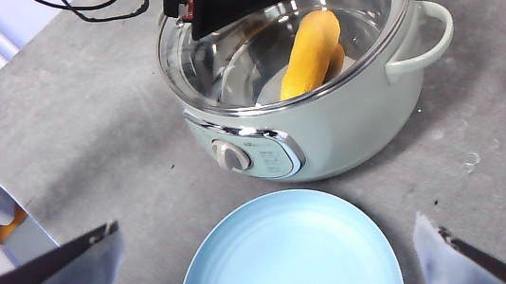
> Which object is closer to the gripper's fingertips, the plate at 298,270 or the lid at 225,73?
plate
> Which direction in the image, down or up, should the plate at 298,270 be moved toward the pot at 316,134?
up
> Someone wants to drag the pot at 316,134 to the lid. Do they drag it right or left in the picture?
left
